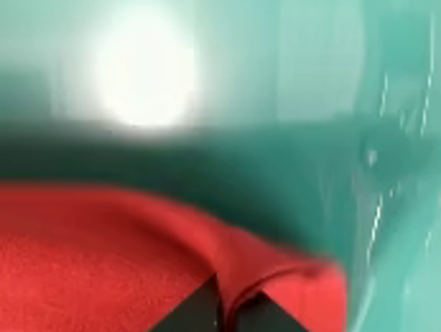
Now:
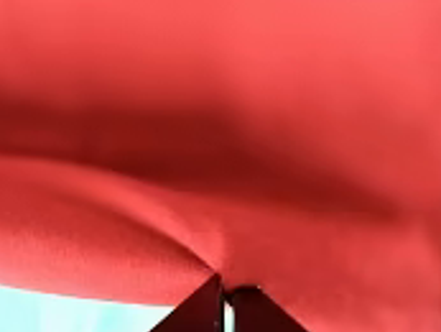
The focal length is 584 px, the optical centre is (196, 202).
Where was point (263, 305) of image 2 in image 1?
on the gripper
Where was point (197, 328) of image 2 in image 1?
on the gripper
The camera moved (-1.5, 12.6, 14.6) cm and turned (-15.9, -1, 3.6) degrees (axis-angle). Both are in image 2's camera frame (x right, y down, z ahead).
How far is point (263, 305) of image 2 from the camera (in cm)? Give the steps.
Same point in image 1: it moves with the camera, so can't triangulate
Estimated depth ~ 14.3 cm
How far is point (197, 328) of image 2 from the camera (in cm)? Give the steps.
Same point in image 1: it moves with the camera, so can't triangulate
Estimated depth ~ 12.7 cm
